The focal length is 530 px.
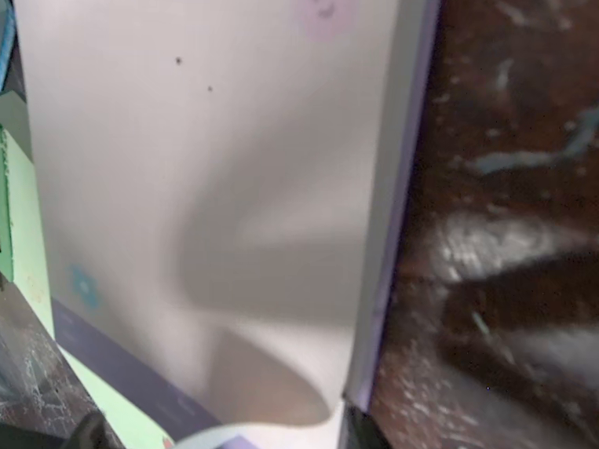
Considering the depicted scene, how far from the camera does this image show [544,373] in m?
0.098

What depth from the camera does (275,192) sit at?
3.40 inches

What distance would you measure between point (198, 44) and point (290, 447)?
7.6cm

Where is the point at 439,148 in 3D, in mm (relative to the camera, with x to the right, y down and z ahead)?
(22, -12, 90)

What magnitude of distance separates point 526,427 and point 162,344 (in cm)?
7.4

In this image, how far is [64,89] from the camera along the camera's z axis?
109 millimetres

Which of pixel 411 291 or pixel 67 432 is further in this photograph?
pixel 67 432

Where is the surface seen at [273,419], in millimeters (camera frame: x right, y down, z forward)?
(-6, 35, 113)

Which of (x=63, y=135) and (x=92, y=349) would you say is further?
(x=92, y=349)

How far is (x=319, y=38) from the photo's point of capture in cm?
7.0

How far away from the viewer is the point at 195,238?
10.3cm

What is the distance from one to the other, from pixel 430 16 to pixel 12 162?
0.536ft

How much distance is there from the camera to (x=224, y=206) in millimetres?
95

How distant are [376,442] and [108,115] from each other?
0.074m

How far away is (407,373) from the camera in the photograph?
0.119m

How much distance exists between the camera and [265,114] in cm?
8.0

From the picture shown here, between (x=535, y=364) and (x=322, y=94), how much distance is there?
0.056m

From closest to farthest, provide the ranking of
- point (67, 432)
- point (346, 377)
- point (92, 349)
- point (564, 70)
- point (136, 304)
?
point (564, 70) → point (346, 377) → point (136, 304) → point (92, 349) → point (67, 432)

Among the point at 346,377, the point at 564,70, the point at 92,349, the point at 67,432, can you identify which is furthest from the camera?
the point at 67,432

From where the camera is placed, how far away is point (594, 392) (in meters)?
0.094

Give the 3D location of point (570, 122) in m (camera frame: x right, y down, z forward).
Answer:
(0.036, -0.014, 0.076)

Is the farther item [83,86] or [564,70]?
[83,86]
